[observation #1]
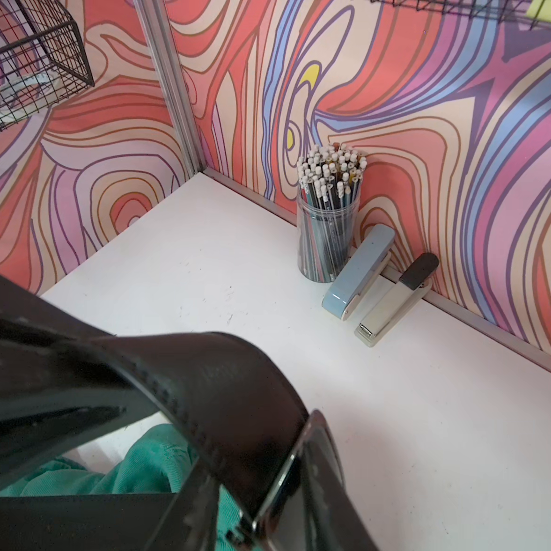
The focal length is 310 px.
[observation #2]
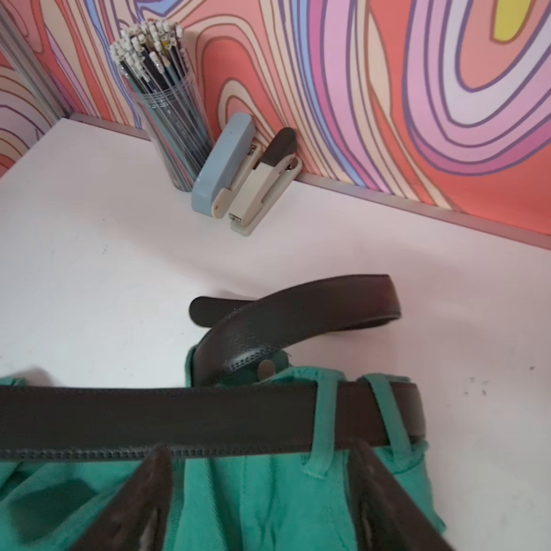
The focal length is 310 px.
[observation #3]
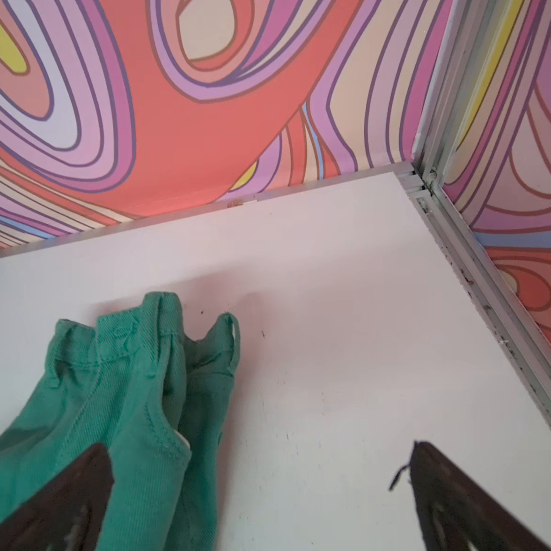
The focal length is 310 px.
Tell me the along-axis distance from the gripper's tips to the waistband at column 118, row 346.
~139 mm
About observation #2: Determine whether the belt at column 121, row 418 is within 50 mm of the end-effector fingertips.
No
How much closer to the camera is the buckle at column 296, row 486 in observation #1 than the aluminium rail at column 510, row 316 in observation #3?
248 mm
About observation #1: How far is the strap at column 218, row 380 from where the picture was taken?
~94 mm
